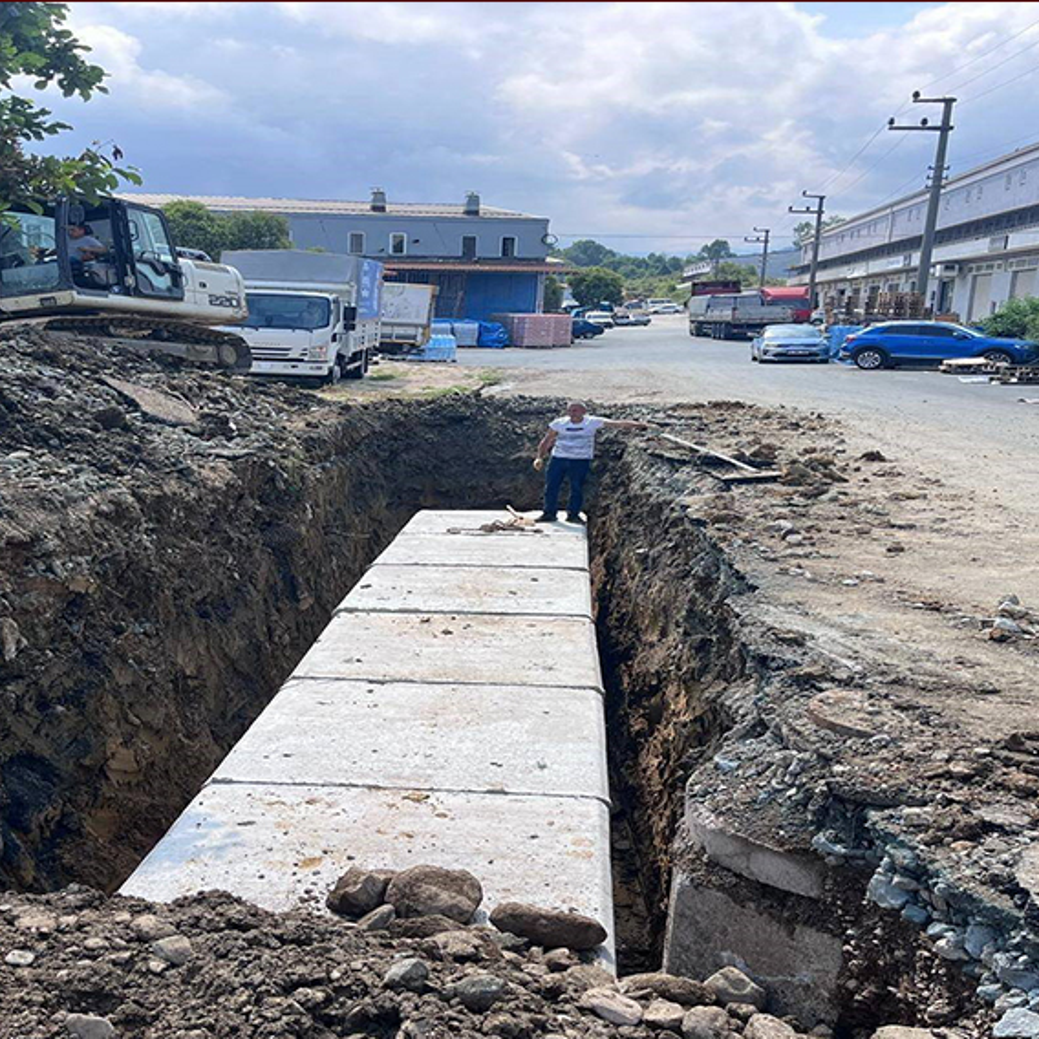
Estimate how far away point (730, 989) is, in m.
3.006
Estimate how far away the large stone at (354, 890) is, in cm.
335.0
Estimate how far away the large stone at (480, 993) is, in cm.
256.2
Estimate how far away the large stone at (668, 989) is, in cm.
284.4
